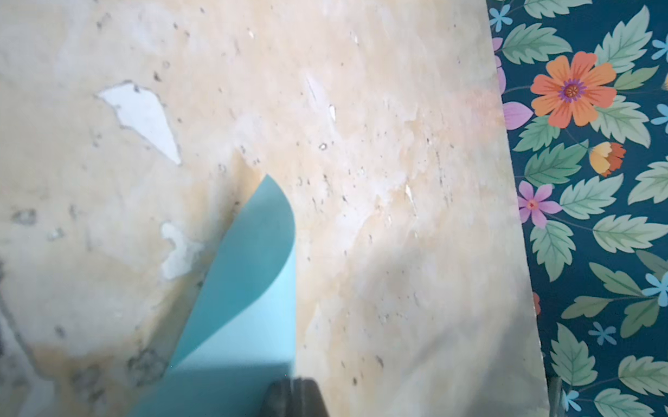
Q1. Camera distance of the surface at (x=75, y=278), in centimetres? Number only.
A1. 6.0

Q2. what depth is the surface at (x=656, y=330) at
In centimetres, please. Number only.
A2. 50.6

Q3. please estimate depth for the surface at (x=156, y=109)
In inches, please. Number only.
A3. 2.9

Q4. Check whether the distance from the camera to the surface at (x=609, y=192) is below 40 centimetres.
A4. no

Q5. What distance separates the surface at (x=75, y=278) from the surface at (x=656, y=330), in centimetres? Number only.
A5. 64.6

